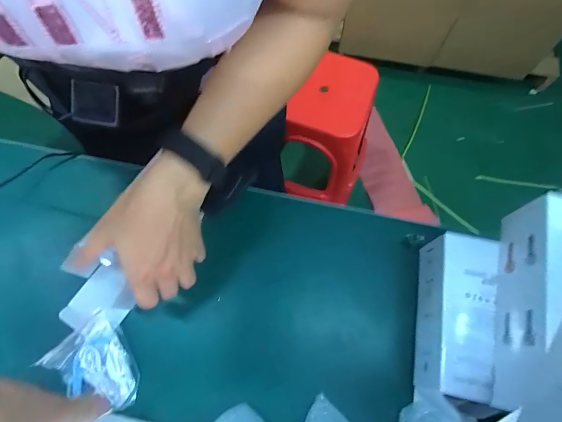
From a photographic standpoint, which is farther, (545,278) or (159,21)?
(545,278)

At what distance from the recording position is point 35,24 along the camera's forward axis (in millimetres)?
175

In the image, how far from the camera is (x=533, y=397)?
245 mm

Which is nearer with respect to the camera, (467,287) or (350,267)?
(467,287)

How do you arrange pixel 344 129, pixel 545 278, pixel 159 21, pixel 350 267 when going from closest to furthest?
pixel 159 21
pixel 545 278
pixel 350 267
pixel 344 129

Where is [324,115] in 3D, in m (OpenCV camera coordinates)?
(0.119, -0.262, 0.887)

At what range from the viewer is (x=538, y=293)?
0.913ft

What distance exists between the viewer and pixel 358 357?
0.389 meters

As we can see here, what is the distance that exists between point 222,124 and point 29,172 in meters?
0.371

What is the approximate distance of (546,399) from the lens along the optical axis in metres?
0.234

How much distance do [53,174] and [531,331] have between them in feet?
2.081

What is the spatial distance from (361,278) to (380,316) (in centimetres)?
5.2

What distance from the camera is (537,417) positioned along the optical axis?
23.8cm

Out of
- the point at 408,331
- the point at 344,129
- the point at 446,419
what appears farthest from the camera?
the point at 344,129

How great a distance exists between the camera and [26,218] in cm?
47.6

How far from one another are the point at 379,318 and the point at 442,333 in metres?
0.093

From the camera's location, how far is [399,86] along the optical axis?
4.619 feet

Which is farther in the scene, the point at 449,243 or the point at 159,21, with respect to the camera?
the point at 449,243

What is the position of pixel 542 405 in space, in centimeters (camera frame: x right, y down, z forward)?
(19.2, 14.3, 23.6)

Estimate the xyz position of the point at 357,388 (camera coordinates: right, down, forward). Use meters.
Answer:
(0.088, 0.204, 0.370)

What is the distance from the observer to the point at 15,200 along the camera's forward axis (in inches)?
18.54

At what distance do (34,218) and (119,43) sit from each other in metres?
0.406

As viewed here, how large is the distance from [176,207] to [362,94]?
785 millimetres
